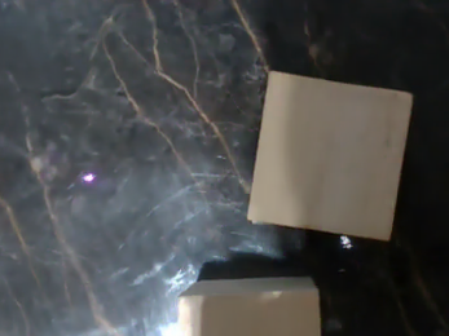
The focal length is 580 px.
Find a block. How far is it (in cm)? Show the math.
Location: (335, 124)
Edges: (318, 229), (341, 83)
Apparent span = √((341 - 318)² + (229 - 83)²) = 148 px
Real span ≈ 5.9 cm
Distance = focal length · real span / apparent span = 580 · 5.9 / 148 = 23.1 cm
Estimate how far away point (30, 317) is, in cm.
29.0
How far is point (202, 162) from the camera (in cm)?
29.0
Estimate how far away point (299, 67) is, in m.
0.290
